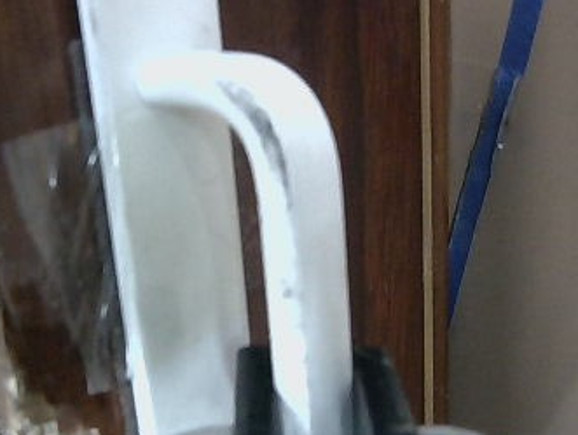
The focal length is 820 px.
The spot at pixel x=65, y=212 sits 5 in from the camera.
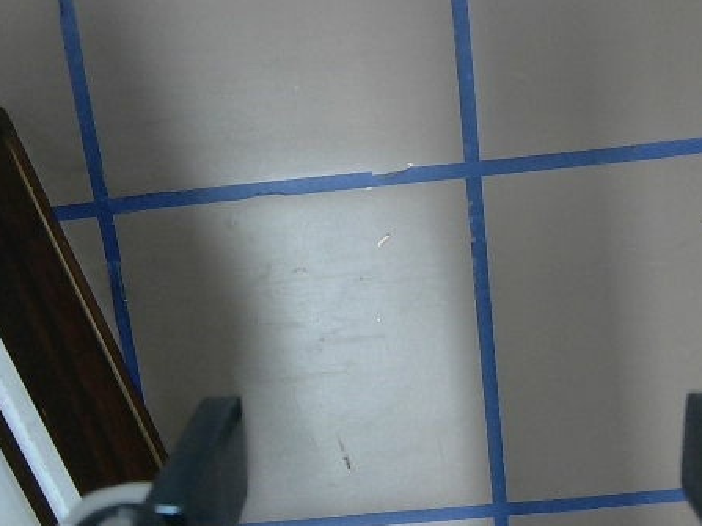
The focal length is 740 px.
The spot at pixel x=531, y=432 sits 19 in from the camera.
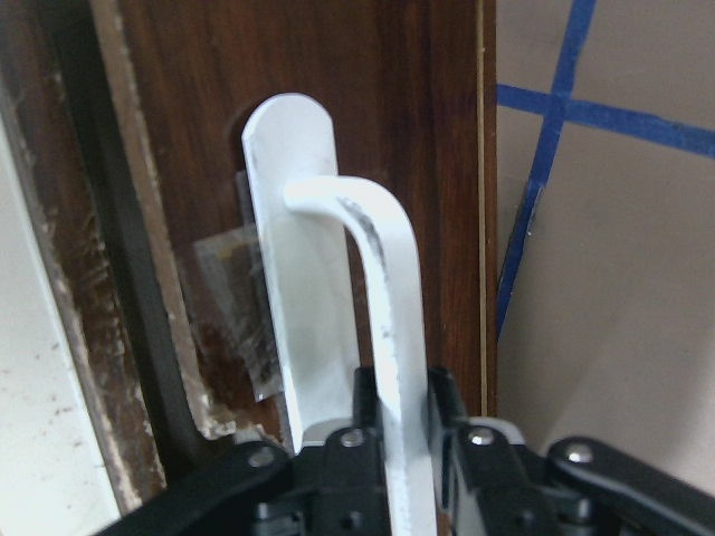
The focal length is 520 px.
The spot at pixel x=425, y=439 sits 5 in from the camera.
